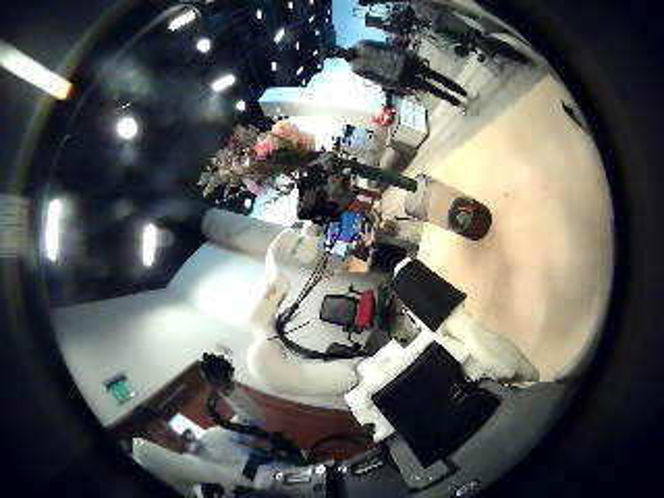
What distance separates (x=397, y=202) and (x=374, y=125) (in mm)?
1936

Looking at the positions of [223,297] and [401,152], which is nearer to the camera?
[223,297]

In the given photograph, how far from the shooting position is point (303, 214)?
18.05 inches

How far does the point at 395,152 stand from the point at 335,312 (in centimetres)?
313.6

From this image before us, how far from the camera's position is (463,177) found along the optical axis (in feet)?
1.47

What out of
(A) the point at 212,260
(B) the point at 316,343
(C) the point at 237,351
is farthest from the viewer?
(A) the point at 212,260

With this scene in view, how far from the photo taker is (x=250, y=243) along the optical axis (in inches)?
99.39

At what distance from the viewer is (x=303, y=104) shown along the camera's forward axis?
2924 millimetres

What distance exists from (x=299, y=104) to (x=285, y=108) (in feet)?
1.47

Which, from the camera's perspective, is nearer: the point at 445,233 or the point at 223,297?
the point at 445,233

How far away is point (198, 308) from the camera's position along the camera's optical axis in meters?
1.65

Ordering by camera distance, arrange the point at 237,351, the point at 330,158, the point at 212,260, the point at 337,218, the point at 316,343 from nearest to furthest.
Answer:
the point at 330,158 < the point at 337,218 < the point at 237,351 < the point at 316,343 < the point at 212,260

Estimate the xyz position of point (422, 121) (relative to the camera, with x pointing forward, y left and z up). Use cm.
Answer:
(199.3, -165.3, 217.2)

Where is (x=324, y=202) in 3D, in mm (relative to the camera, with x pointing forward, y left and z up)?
(434, 8, 122)

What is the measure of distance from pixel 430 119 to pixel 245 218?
373.3cm

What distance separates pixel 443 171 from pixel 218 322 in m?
2.54

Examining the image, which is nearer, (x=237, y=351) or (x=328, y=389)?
(x=328, y=389)

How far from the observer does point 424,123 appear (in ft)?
6.53

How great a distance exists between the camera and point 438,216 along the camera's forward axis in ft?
1.12

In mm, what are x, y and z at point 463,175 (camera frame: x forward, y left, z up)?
(448, -526, 272)

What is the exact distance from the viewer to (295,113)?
3212mm

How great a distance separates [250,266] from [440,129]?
377.3 cm

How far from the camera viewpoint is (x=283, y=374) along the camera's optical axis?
29.6 cm
